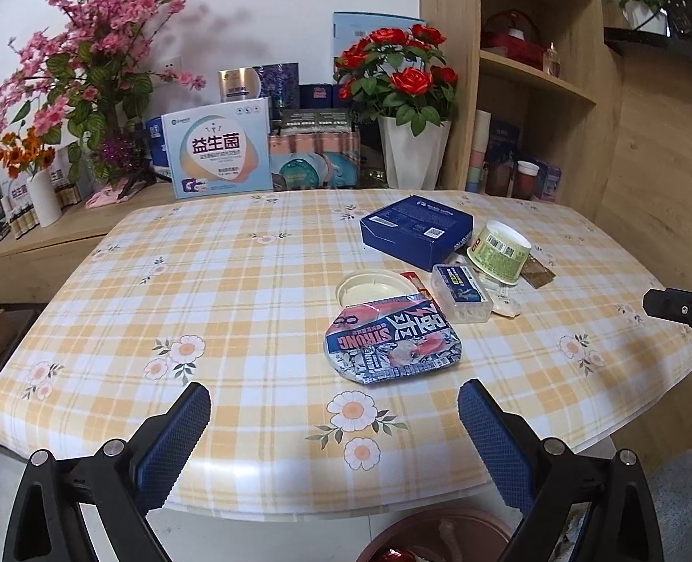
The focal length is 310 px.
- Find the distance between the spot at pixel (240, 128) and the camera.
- Approx. 0.635 m.
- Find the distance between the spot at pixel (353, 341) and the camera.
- Approx. 0.265 m.
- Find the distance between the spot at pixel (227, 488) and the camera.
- Approx. 0.176 m.
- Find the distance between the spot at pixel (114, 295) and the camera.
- Approx. 0.336 m.
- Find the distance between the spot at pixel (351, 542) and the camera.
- Approx. 0.470 m.
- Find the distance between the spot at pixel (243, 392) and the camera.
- Approx. 0.239 m.
